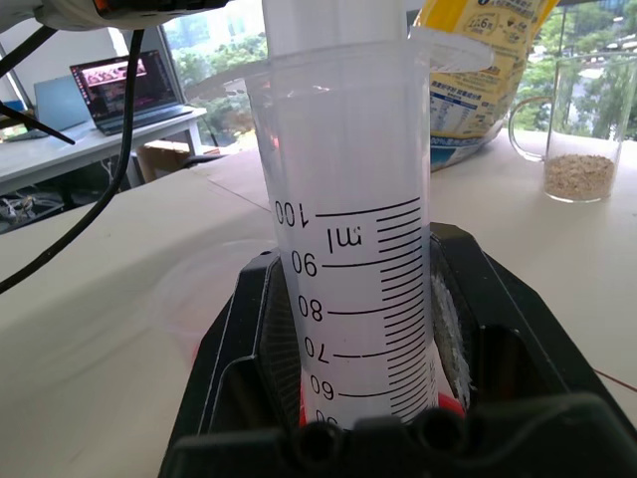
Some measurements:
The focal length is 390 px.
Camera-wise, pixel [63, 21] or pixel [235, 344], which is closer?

pixel [235, 344]

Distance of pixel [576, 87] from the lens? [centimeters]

38.1

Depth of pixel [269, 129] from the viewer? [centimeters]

7.6

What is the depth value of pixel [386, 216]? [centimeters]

7.6

